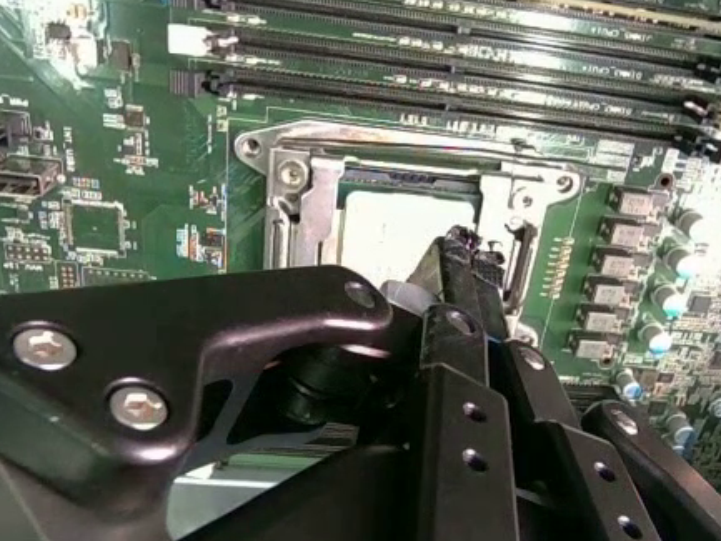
Camera distance of the surface at [691, 173]? Round it. Spell it out. Twenty centimetres.
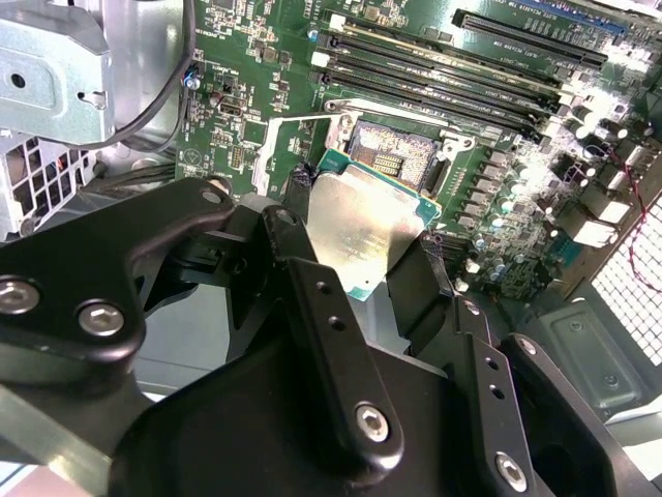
Camera distance of the surface at [589, 69]? Round it. Spell it out. Twenty-four centimetres.
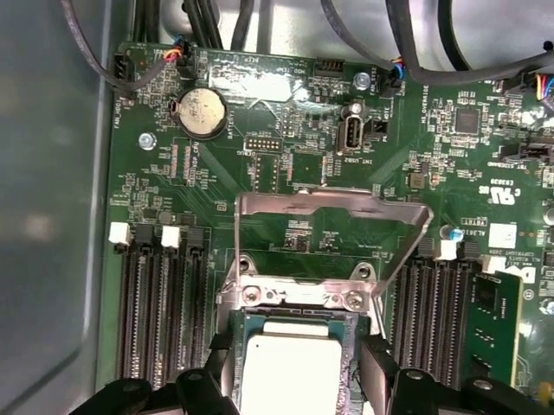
Camera distance of the surface at [299, 376]? Round it. Spell it out. Fifteen centimetres.
